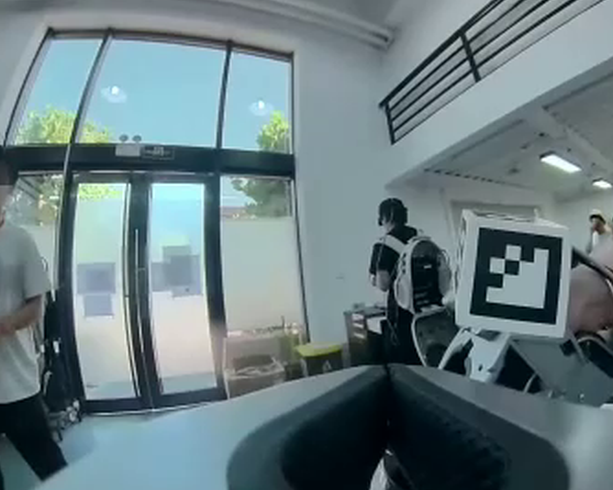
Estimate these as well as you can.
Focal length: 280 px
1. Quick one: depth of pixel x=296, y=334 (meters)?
Approximately 3.812 meters.
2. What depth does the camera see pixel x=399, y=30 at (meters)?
Around 4.224 meters.
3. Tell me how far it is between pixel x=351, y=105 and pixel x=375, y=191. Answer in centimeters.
Straight line: 162.5 centimeters.
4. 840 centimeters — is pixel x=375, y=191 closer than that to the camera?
yes
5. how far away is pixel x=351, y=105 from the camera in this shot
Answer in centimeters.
It's about 450.3 centimeters away.
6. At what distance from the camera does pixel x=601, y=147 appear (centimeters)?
301.7 centimeters or so.
